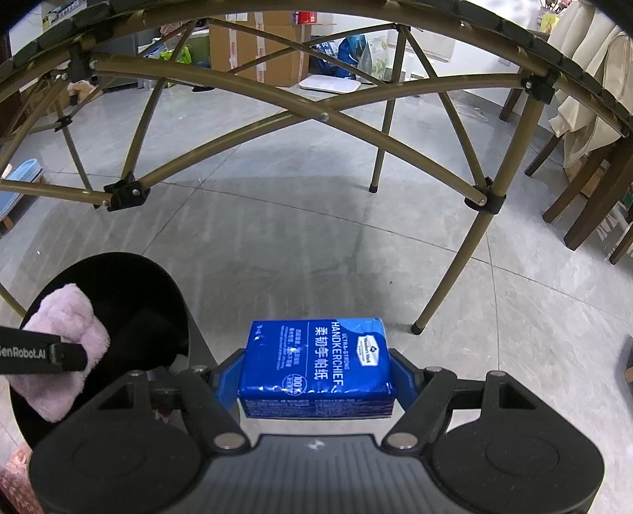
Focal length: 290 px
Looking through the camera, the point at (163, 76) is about 6.0 in away.
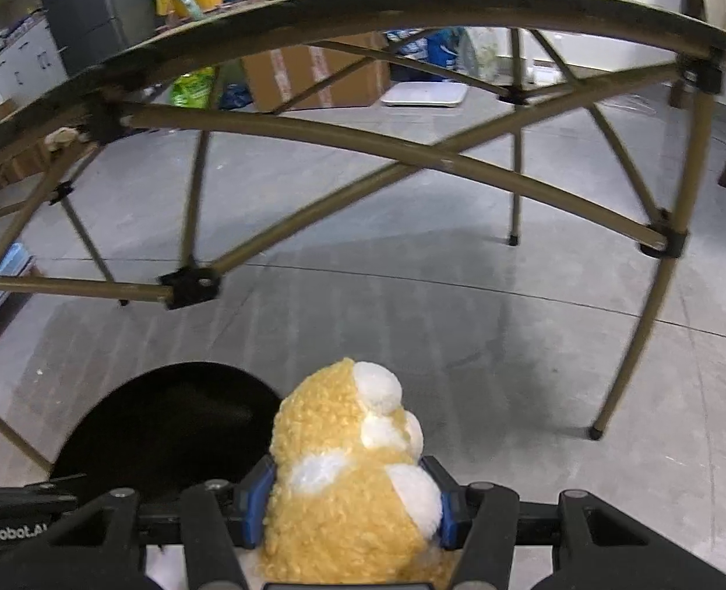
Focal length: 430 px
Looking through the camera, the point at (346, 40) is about 55.4 in away.
